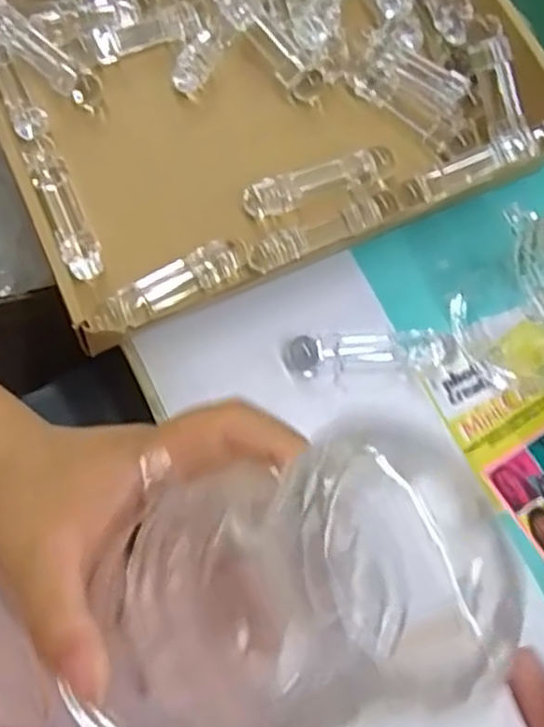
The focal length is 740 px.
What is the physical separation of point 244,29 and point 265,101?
0.047m

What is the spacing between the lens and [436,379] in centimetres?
44.6

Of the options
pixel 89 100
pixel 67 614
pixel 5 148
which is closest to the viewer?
pixel 67 614

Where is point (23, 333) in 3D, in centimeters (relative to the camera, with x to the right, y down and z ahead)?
(-18.9, -2.3, 54.7)

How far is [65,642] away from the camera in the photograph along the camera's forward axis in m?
0.216

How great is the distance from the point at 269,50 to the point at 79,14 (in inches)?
4.93

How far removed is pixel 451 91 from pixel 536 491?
0.250m

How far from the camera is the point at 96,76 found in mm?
453

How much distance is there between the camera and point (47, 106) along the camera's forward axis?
0.458m

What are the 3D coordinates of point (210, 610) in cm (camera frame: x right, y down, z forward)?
(-1.9, 7.3, 22.6)

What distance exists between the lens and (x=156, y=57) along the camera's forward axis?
0.470 m

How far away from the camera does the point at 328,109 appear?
473 millimetres

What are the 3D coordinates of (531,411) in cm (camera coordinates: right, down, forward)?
(14.9, 2.6, 44.8)

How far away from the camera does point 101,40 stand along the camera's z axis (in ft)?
1.489

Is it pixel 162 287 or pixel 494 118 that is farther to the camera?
pixel 494 118

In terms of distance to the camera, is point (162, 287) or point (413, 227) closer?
point (162, 287)

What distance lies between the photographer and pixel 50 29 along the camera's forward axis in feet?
1.484

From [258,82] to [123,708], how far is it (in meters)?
0.378

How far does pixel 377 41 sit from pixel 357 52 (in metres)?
0.014

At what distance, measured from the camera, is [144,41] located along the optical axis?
463 mm

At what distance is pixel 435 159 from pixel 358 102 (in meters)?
0.062

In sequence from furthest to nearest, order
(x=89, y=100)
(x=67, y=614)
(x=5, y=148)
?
(x=89, y=100)
(x=5, y=148)
(x=67, y=614)

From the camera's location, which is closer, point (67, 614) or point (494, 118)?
point (67, 614)
